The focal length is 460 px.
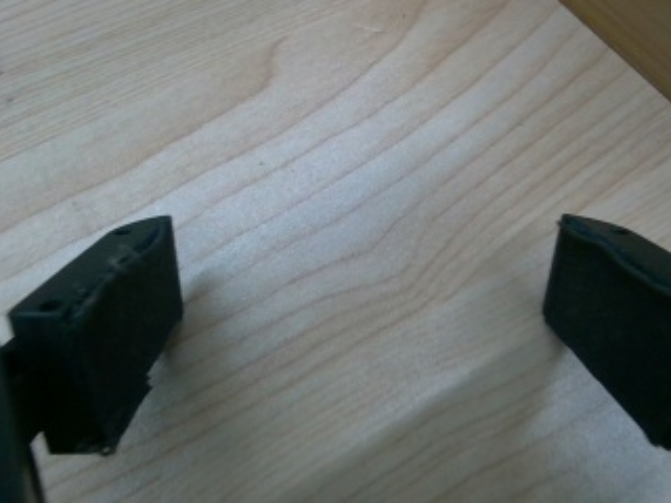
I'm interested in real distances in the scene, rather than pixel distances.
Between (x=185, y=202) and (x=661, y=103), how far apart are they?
126 mm

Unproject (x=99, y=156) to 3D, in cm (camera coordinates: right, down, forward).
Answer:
(-5.9, -2.4, 11.4)

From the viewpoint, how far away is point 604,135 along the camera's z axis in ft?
0.383

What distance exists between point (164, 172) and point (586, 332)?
0.098 metres

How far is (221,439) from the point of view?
0.090 metres

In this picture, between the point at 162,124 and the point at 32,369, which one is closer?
the point at 32,369

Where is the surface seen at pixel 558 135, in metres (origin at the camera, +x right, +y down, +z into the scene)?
(0.057, -0.030, 0.117)

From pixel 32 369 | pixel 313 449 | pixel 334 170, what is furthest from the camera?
pixel 334 170

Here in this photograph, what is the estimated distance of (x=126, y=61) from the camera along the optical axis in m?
0.125

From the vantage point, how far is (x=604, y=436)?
0.299 ft

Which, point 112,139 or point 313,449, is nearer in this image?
point 313,449

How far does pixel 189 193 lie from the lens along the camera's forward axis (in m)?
0.110

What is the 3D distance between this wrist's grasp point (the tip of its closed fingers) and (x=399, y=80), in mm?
50

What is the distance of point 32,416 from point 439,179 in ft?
0.303

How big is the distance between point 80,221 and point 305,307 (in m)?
0.057

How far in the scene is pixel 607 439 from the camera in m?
0.091

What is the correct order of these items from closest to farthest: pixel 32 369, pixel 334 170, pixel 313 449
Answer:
pixel 32 369 < pixel 313 449 < pixel 334 170

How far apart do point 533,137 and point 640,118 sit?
0.030m

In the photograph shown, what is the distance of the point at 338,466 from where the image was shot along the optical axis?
0.291 ft

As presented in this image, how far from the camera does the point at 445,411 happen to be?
9.3 cm

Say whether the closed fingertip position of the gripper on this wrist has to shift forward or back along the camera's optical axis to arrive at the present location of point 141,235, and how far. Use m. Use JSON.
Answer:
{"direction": "back", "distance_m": 0.032}

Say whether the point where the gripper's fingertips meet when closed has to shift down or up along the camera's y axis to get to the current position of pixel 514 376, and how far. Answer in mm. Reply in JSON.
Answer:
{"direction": "down", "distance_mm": 24}

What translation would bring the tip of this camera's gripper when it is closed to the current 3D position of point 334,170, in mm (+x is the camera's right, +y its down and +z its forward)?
(-10, -22, 1)

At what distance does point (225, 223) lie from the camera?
0.352 feet

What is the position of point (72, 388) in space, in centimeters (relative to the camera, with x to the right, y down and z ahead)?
(-3.6, 1.9, 6.1)

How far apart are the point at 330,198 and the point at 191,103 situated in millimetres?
46

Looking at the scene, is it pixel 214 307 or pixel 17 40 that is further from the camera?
pixel 17 40
